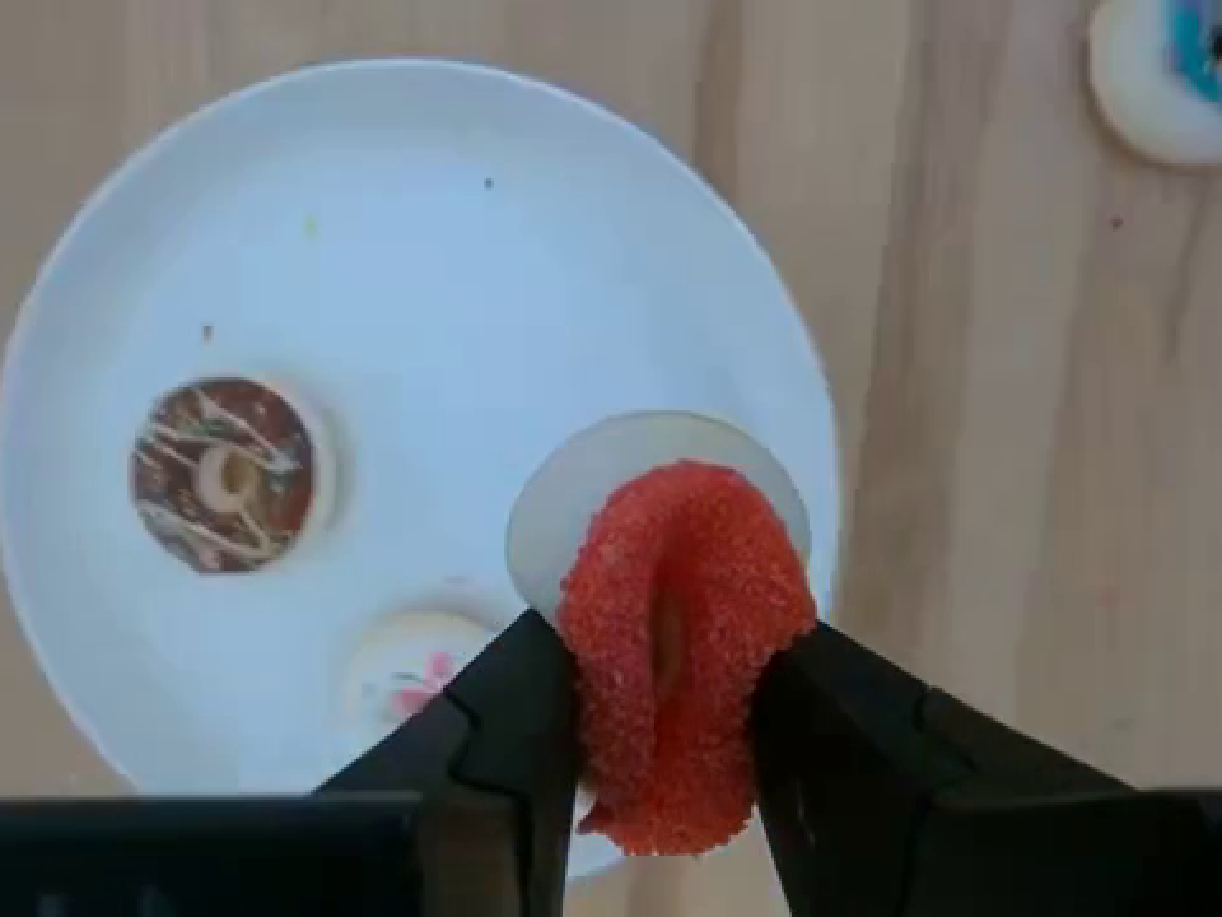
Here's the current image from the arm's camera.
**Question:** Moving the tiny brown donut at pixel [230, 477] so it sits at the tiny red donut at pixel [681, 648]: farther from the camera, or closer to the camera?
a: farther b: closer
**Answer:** b

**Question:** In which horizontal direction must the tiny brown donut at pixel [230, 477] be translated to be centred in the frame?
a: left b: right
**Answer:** b

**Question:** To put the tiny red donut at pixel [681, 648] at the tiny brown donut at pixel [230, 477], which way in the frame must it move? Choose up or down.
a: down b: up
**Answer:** b

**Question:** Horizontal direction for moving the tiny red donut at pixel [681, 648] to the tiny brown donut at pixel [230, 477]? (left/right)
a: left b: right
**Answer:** a

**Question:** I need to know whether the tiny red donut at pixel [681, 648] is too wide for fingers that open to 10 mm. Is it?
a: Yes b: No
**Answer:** a

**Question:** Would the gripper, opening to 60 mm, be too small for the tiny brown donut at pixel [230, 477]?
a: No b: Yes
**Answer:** a

